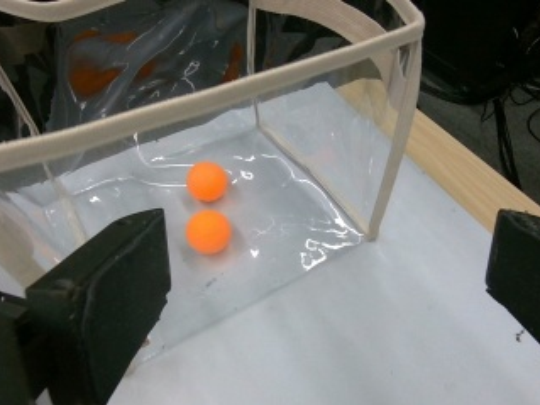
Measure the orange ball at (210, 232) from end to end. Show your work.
True span ~ 4.1 cm
Opposite edges: (187, 232), (231, 232)
Span in the image = 231 - 187 = 44 px
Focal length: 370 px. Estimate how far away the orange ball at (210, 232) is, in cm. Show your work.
Depth = focal length * true span / span in the image = 370 * 4.1 / 44 = 34.5 cm
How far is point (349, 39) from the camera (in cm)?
31.1
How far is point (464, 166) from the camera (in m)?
0.458
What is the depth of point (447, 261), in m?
0.351
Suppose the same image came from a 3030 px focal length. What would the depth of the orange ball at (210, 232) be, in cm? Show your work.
Depth = focal length * true span / span in the image = 3030 * 4.1 / 44 = 282.3 cm
